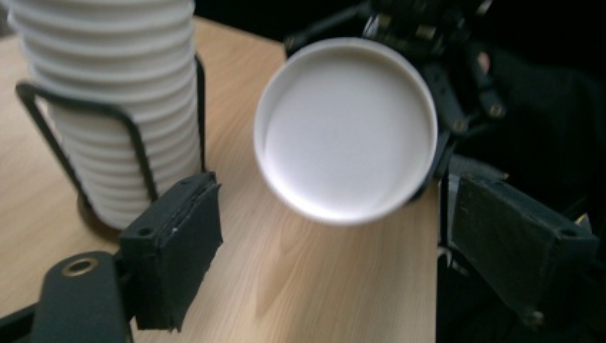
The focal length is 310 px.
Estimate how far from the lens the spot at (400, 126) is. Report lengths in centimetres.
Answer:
The spot at (400, 126) has a depth from the camera of 14.5 centimetres.
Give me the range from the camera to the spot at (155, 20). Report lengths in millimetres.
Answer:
The depth of the spot at (155, 20) is 154 millimetres.
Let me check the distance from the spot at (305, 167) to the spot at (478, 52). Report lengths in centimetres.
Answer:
Taking depth into account, the spot at (305, 167) and the spot at (478, 52) are 12.2 centimetres apart.
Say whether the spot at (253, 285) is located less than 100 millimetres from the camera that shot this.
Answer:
no
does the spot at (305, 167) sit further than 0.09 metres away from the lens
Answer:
yes
